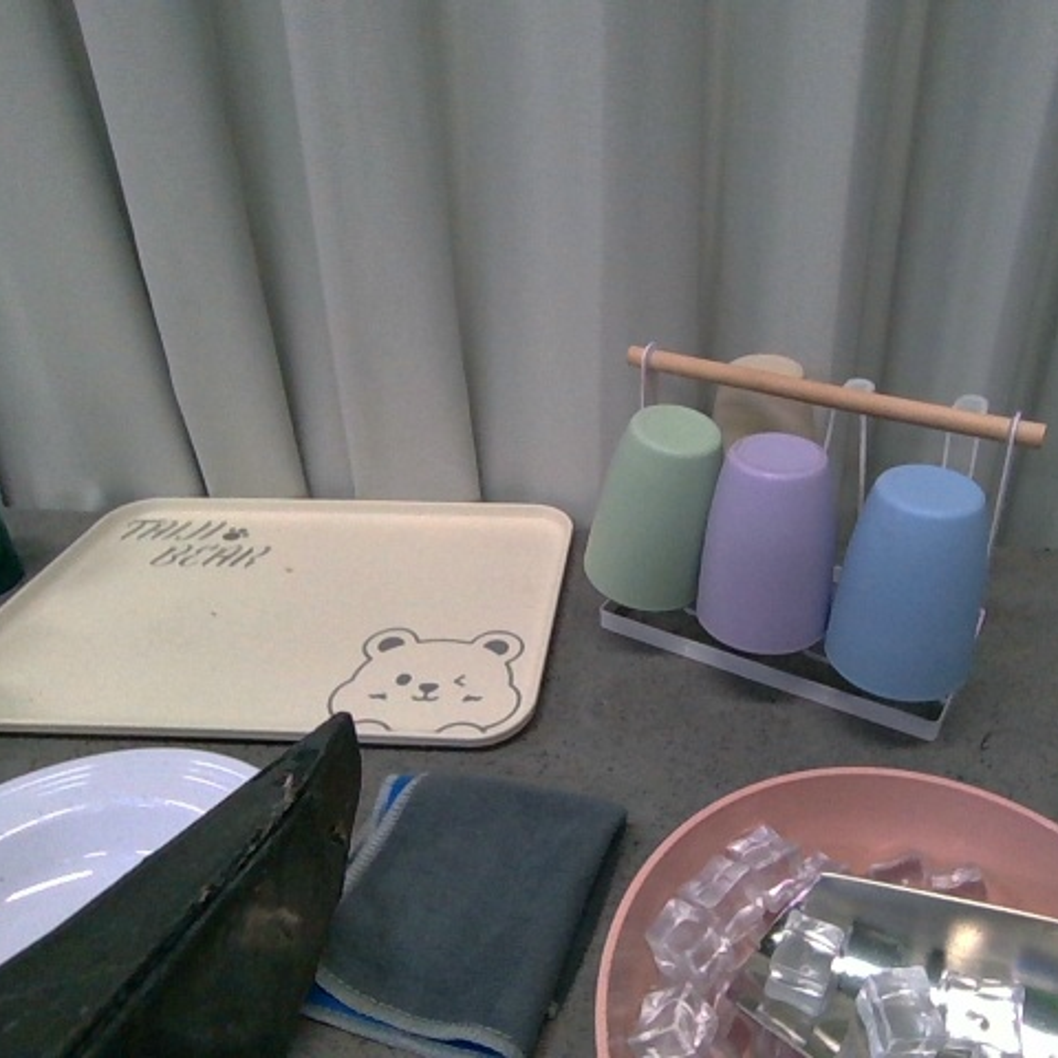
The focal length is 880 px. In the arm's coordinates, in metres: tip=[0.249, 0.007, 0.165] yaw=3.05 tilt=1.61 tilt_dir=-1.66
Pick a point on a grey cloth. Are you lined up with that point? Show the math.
Grey cloth: at (474, 887)
Going straight down, the gripper lands: below the image
Error right in the image ≈ -0.085 m
Error up in the image ≈ 0.198 m
Image right, in the arm's axes = (cos(yaw), sin(yaw)) = (cos(3.05), sin(3.05)) = (-0.996, 0.091)
Image up, in the arm's axes = (-sin(yaw), cos(yaw)) = (-0.091, -0.996)
Move = error right × image right + error up × image up = -0.085 × (-0.996, 0.091) + 0.198 × (-0.091, -0.996) = (0.067, -0.205) m
Target = tip + move = (0.249, 0.007) + (0.067, -0.205) = (0.316, -0.198) m
Distance to move = √(0.067² + (-0.205)²) = 0.216 m
Lined up (within 0.02 m)? 0.216 ≥ 0.02, so no
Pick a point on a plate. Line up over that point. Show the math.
Plate: at (23, 854)
Going straight down, the gripper lands: below the image
Error right in the image ≈ -0.304 m
Error up in the image ≈ 0.216 m
Image right, in the arm's axes = (cos(yaw), sin(yaw)) = (cos(3.05), sin(3.05)) = (-0.996, 0.091)
Image up, in the arm's axes = (-sin(yaw), cos(yaw)) = (-0.091, -0.996)
Move = error right × image right + error up × image up = -0.304 × (-0.996, 0.091) + 0.216 × (-0.091, -0.996) = (0.283, -0.243) m
Target = tip + move = (0.249, 0.007) + (0.283, -0.243) = (0.532, -0.236) m
Distance to move = √(0.283² + (-0.243)²) = 0.373 m
Lined up before moving (within 0.02 m)? 0.373 ≥ 0.02, so no
